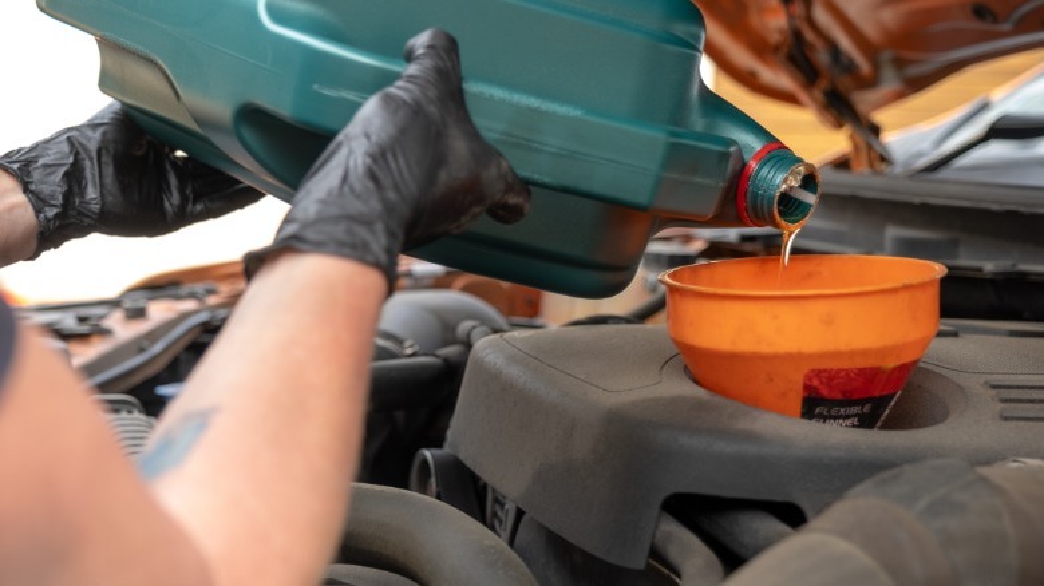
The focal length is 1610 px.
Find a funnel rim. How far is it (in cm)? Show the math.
Location: (805, 292)
Endpoints: (660, 281), (946, 270)
Apparent size = sqrt((946 - 660)^2 + (281 - 270)^2) = 286 px
Actual size: about 14.2 cm
Distance from the camera = focal length * actual size / apparent size = 1610 * 14.2 / 286 = 79.9 cm
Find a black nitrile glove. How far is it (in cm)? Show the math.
Location: (402, 171)
Endpoints: (246, 273), (466, 115)
Apparent size = sqrt((466 - 246)^2 + (273 - 115)^2) = 271 px
Actual size: about 11.5 cm
Distance from the camera = focal length * actual size / apparent size = 1610 * 11.5 / 271 = 68.3 cm
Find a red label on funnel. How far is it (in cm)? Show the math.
Location: (853, 394)
Endpoints: (802, 404), (905, 381)
Apparent size = sqrt((905 - 802)^2 + (404 - 381)^2) = 106 px
Actual size: about 5.1 cm
Distance from the camera = focal length * actual size / apparent size = 1610 * 5.1 / 106 = 77.5 cm
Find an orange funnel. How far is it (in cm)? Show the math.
Location: (805, 332)
Endpoints: (668, 327), (933, 335)
Apparent size = sqrt((933 - 668)^2 + (335 - 327)^2) = 265 px
Actual size: about 12.7 cm
Distance from the camera = focal length * actual size / apparent size = 1610 * 12.7 / 265 = 77.2 cm
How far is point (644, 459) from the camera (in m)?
0.746
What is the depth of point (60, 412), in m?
0.543
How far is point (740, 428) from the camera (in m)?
0.748
